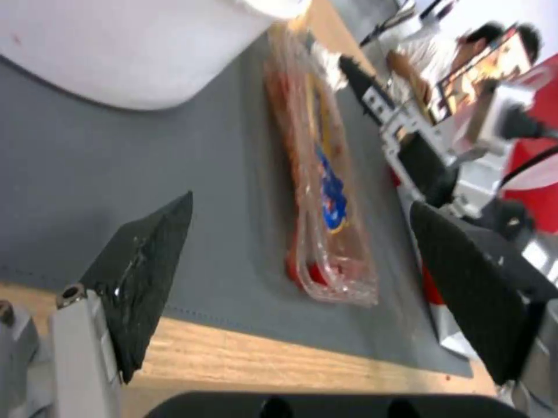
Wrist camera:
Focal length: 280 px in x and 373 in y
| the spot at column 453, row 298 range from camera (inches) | 3.8 |
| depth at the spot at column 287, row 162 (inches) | 9.8 |
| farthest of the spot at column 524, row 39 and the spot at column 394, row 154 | spot at column 524, row 39 |
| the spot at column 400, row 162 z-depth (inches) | 9.9 |
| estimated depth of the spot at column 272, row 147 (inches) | 9.4 |
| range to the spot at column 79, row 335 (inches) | 2.5 |
